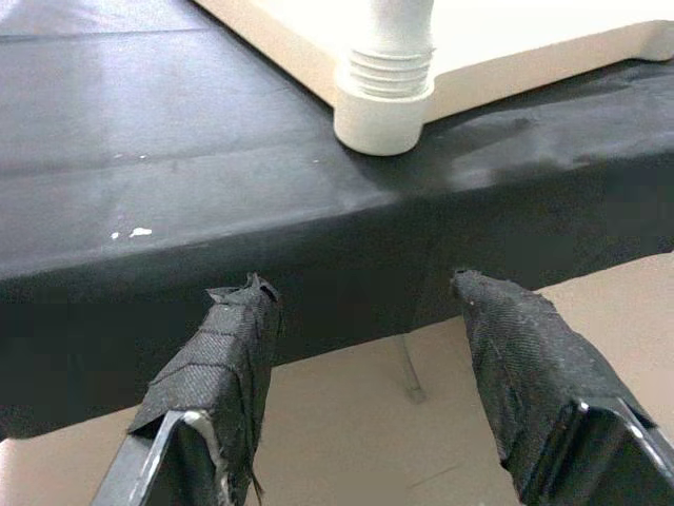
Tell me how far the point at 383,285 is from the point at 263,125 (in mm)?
113

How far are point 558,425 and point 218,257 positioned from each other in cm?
14.5

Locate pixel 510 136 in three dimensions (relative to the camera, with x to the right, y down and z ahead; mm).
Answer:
(100, -68, 250)

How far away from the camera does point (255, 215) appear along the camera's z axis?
0.19 metres

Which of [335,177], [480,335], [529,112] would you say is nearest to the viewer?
[480,335]

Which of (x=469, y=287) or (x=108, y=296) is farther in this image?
(x=108, y=296)

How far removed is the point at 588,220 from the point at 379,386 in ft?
2.20

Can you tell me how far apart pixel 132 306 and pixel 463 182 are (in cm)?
16.3

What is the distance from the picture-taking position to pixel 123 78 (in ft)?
0.91

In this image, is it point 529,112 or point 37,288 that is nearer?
point 37,288

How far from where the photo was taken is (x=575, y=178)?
0.754 ft

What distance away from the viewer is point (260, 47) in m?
0.31

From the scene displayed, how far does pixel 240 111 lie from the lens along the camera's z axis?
0.831ft

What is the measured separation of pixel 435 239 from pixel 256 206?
91 millimetres

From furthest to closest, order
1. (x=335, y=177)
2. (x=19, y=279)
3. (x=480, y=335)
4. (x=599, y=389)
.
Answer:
(x=335, y=177)
(x=19, y=279)
(x=480, y=335)
(x=599, y=389)

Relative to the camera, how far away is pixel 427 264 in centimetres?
22.5

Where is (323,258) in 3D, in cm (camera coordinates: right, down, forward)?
(-0.8, 0.3, 19.7)

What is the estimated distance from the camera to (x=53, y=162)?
0.21 m

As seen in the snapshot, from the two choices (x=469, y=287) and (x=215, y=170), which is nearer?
(x=469, y=287)

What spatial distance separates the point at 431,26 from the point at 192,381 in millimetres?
195

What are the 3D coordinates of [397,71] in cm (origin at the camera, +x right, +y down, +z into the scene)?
(2.7, -8.5, 19.9)

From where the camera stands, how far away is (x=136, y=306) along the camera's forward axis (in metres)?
0.18

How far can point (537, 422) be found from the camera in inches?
2.63
